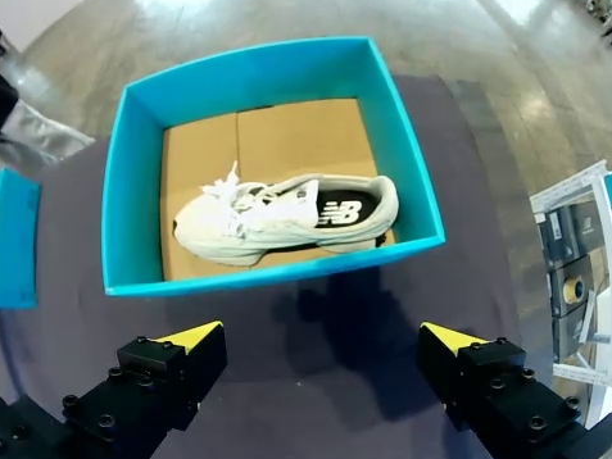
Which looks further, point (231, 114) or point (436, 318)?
point (231, 114)

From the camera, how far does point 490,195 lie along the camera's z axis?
1.305 ft

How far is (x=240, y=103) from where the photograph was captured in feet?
1.335

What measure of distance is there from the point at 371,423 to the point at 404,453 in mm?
97

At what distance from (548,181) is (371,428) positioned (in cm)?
188.0

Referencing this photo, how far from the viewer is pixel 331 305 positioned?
14.41 inches

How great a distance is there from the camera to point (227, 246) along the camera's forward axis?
0.317m

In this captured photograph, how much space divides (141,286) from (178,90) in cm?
28.8

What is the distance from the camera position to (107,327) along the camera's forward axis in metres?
0.359

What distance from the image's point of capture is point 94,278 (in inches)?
14.87

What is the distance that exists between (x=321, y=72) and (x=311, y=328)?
0.378m

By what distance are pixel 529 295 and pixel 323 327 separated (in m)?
0.382

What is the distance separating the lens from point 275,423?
0.329 m

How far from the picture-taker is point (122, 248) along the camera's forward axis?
0.278 m

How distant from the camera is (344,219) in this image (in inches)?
13.42

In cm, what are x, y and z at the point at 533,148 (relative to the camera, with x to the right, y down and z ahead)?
(153.2, -56.2, 129.2)

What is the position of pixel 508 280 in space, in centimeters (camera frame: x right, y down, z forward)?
(34.8, 8.9, 36.4)

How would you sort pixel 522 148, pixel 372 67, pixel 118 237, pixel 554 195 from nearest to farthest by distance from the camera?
1. pixel 118 237
2. pixel 372 67
3. pixel 554 195
4. pixel 522 148

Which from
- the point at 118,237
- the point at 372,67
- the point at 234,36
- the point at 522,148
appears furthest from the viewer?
the point at 234,36

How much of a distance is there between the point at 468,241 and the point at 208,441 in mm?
542

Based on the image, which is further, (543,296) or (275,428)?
(543,296)

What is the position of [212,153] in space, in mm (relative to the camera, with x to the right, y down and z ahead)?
(-155, -124, 413)
